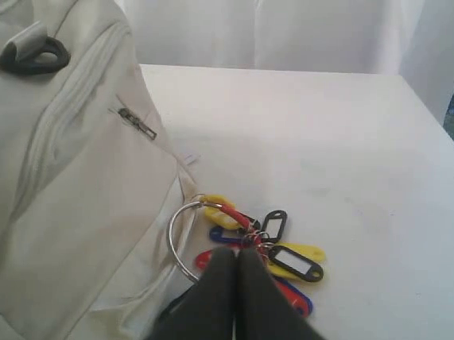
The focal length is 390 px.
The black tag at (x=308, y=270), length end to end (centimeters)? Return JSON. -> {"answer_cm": 4.8}
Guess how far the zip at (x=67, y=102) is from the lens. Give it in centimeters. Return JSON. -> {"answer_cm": 21.6}
